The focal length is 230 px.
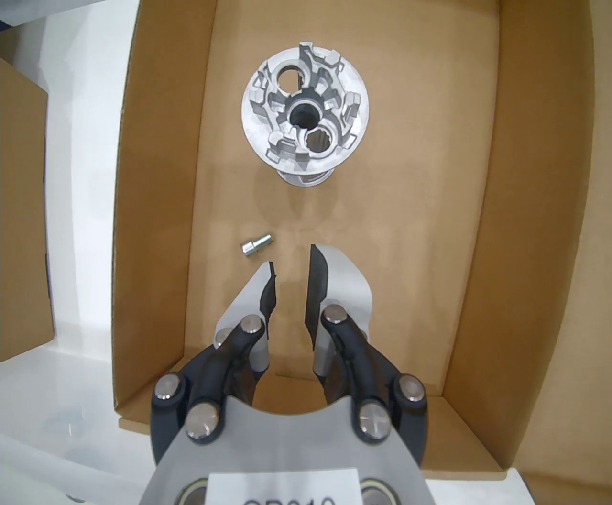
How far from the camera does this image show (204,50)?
0.495ft

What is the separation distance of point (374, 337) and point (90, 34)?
1.088ft

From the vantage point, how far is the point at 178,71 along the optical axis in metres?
0.13

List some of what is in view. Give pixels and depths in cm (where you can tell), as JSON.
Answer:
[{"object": "bolt", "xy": [256, 246], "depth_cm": 16.4}, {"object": "flanged hub", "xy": [307, 123]}]

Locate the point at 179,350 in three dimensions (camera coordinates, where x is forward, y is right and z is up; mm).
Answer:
(171, -93, -77)

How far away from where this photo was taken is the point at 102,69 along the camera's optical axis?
0.16 metres

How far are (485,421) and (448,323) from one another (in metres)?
0.07

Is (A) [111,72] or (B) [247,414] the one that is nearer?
(B) [247,414]

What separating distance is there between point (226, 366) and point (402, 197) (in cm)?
16.0

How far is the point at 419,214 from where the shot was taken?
0.17 m

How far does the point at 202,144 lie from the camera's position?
16.2 cm

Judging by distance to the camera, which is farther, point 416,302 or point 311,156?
point 416,302

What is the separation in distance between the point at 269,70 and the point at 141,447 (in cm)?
31.1

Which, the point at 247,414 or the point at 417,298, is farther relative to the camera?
the point at 417,298

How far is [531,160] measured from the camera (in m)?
0.13

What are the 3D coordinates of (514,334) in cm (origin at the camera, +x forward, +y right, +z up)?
(12.5, 12.2, -4.9)

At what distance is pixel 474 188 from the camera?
16.6 cm

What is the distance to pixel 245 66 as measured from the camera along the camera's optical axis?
161 mm
